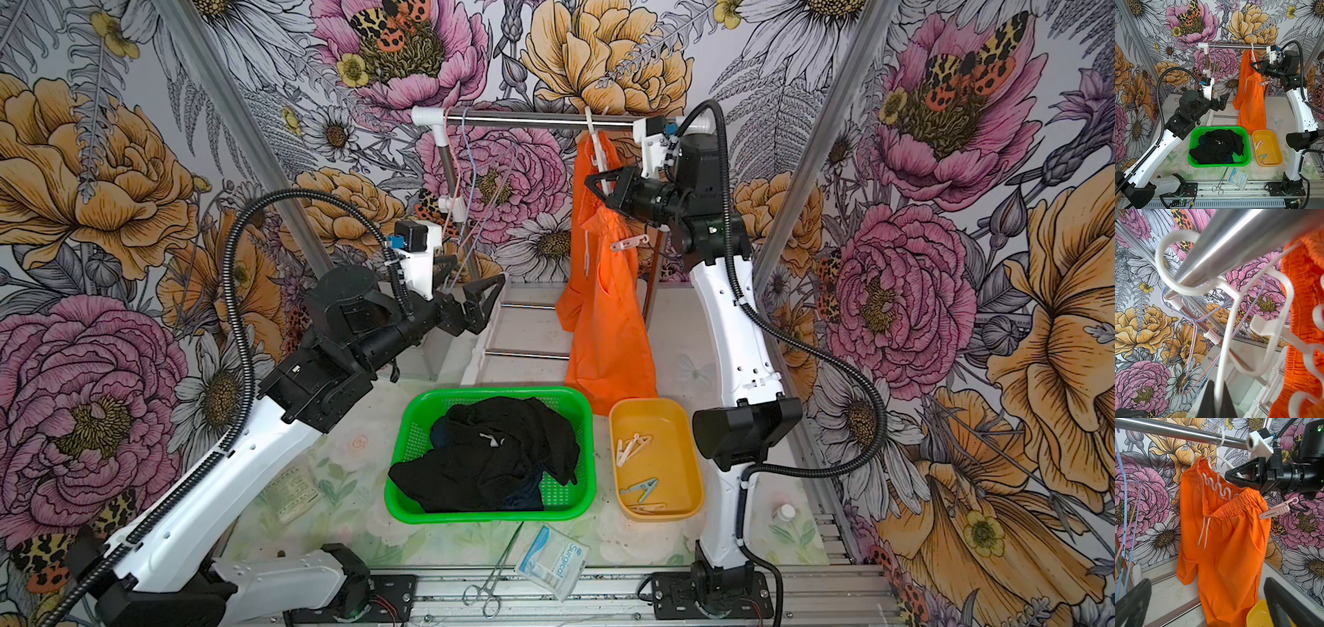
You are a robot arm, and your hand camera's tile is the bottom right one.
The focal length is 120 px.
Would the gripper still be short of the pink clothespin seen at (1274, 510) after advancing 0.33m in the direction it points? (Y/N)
N
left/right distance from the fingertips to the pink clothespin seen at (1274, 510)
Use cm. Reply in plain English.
The horizontal offset in the image from the tool tip to the pink clothespin seen at (1274, 510) is 12.9cm to the right.
